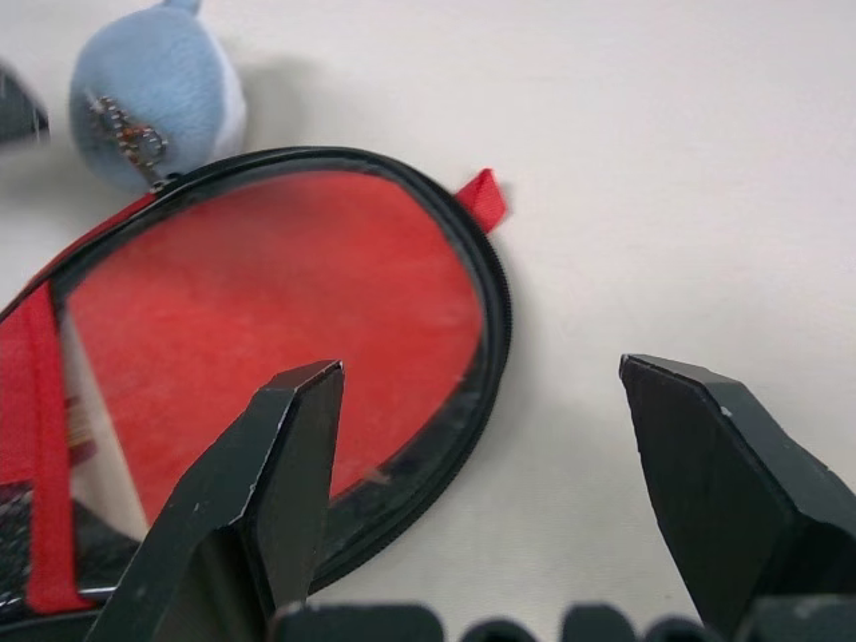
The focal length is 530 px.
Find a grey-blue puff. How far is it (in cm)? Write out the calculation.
Location: (154, 86)
Edges: (71, 133), (230, 63)
Apparent span = √((230 - 71)² + (133 - 63)²) = 174 px
True span ≈ 7.2 cm
Distance = focal length · true span / apparent span = 530 · 7.2 / 174 = 21.9 cm
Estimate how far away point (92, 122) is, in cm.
20.9
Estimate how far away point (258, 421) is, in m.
0.072
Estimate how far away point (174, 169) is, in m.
0.216
